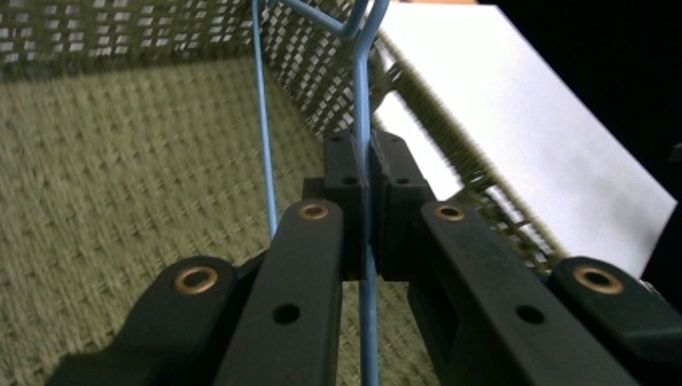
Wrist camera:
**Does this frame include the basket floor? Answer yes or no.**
yes

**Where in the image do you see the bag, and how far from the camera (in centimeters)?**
no bag visible

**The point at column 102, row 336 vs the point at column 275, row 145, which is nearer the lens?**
the point at column 102, row 336

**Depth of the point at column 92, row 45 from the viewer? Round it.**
24 centimeters

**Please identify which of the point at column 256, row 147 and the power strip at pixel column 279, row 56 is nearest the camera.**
power strip not found

